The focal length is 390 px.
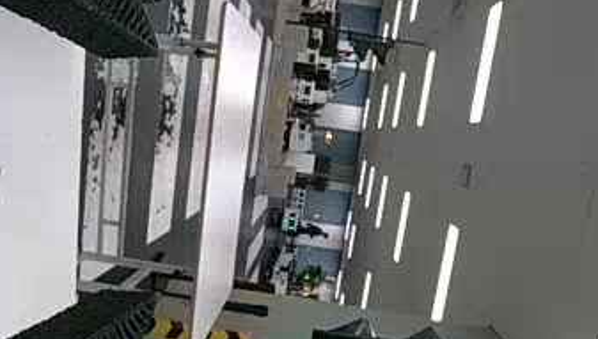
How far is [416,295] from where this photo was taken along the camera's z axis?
209.44 inches

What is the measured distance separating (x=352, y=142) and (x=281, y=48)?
21.596ft

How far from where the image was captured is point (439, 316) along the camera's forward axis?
4.337m

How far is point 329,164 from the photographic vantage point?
507.26 inches

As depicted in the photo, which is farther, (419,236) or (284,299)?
(419,236)

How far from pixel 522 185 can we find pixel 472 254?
1004 millimetres

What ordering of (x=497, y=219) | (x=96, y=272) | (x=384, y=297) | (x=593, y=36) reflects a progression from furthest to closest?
1. (x=384, y=297)
2. (x=497, y=219)
3. (x=593, y=36)
4. (x=96, y=272)

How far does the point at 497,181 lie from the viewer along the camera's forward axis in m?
3.453

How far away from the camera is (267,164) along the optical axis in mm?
7337

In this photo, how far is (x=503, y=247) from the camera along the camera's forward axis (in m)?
3.170

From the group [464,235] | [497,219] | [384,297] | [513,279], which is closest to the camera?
[513,279]

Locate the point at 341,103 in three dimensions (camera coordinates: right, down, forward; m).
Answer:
(1.413, -2.179, 12.794)

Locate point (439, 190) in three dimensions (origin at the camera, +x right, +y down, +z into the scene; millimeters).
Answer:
(1857, 283, 5071)

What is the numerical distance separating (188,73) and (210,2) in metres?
0.683

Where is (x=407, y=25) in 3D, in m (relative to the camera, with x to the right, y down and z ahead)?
(2.533, -3.370, 8.988)

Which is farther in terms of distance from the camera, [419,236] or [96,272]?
[419,236]

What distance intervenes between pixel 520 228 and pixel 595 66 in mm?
1251

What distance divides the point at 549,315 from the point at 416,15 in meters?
7.210

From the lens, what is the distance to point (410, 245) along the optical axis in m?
5.999

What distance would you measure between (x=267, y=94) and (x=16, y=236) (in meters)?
6.426

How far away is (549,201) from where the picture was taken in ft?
8.626

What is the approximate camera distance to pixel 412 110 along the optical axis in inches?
287.29
